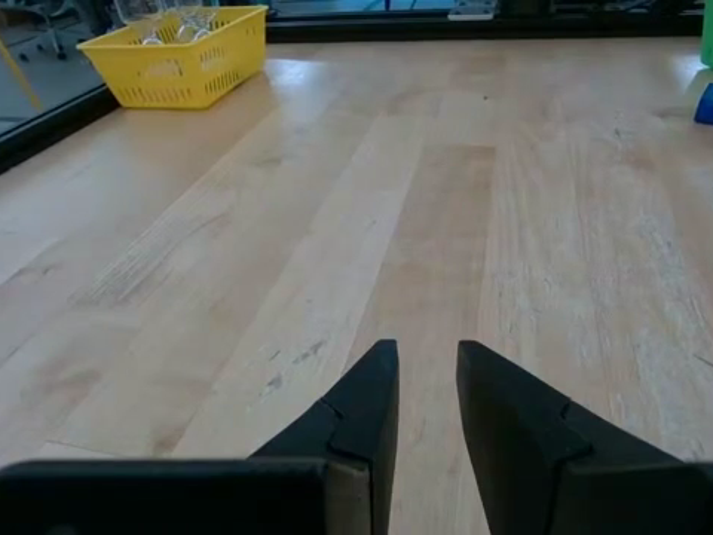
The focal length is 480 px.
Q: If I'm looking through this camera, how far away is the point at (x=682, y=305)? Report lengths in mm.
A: 188
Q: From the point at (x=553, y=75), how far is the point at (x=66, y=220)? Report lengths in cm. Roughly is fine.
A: 40
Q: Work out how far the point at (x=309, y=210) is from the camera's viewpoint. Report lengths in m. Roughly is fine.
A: 0.28
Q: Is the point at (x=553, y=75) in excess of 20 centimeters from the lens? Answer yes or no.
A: Yes.
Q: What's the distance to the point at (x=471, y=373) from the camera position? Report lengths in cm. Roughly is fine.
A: 9
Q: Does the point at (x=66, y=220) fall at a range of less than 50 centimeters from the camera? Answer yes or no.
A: Yes.
